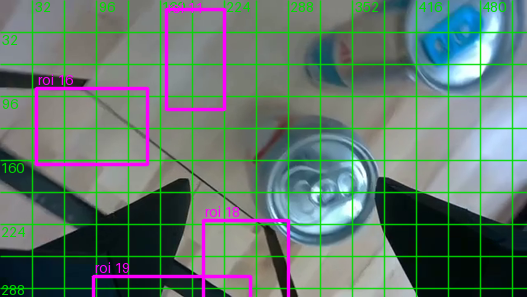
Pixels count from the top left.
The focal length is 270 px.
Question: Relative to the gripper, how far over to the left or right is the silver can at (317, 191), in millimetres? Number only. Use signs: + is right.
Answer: 15

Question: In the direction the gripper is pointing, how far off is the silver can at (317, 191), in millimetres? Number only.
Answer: 14

